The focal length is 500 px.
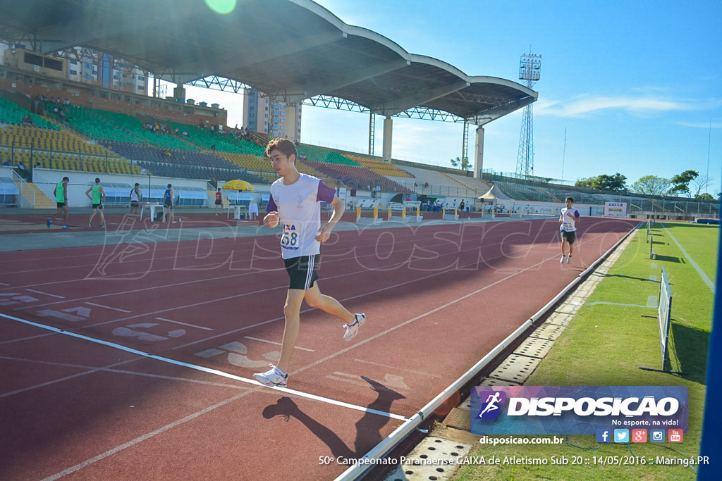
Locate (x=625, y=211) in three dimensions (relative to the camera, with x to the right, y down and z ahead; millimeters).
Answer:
(33290, -3645, 62875)

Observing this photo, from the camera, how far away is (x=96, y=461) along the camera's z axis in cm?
309

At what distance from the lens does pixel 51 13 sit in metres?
36.6

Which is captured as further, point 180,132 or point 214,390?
point 180,132

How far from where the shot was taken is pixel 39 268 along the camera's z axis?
10031 mm

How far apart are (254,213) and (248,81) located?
29531 mm

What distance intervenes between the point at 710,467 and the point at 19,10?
46534mm

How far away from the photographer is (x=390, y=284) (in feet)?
32.9

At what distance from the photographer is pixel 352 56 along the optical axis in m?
45.5

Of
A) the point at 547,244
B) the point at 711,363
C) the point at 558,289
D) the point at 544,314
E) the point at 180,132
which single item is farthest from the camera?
the point at 180,132

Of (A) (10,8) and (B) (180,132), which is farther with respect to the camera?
(B) (180,132)

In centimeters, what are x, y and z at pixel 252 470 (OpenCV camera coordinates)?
(-66, 140, 303)

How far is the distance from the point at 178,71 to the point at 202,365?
50.1m

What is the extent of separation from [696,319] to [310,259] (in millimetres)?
6187

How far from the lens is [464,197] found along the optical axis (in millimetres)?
65938

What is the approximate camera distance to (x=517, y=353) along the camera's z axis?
18.2 ft

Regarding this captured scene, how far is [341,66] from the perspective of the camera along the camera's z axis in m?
48.2

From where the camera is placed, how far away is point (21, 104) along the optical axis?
122ft

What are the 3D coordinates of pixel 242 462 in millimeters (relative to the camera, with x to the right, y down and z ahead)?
(-744, 1390, 3121)

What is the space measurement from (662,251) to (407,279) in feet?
43.5

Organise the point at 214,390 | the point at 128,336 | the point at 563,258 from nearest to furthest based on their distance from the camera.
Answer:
the point at 214,390
the point at 128,336
the point at 563,258

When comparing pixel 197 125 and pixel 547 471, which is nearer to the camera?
pixel 547 471

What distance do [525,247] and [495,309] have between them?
11.8 meters
